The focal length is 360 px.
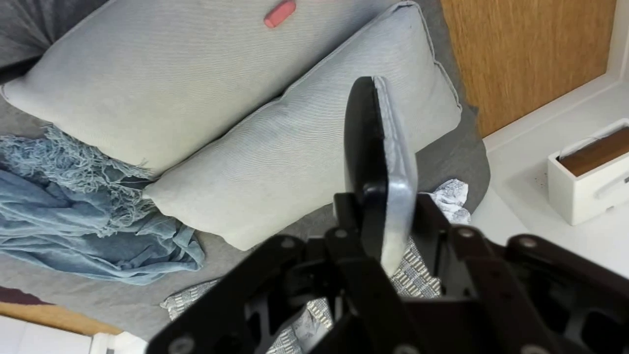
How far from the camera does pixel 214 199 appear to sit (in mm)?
800

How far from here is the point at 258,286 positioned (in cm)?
9.8

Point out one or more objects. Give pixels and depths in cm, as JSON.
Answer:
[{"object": "blue throw", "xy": [83, 216], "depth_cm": 90.2}]

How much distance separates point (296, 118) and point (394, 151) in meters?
0.553

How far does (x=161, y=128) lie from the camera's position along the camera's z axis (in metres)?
0.711

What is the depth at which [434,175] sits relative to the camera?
3.967 feet

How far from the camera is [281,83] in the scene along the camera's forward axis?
2.368 ft

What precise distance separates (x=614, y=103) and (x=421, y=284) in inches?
53.51

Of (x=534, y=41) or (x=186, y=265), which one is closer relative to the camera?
(x=186, y=265)

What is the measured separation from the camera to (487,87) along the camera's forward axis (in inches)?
66.25

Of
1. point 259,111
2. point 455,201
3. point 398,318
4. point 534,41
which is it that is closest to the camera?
point 398,318

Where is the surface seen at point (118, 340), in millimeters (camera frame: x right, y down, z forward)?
(-1042, 846, 1895)

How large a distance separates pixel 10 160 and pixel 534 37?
6.205 ft

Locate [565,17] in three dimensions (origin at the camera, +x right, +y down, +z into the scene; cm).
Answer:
(105.7, -68.9, 153.6)

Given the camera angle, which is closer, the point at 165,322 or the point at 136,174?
the point at 136,174

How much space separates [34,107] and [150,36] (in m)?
0.275

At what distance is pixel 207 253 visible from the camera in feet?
3.968

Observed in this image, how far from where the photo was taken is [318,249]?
0.125m
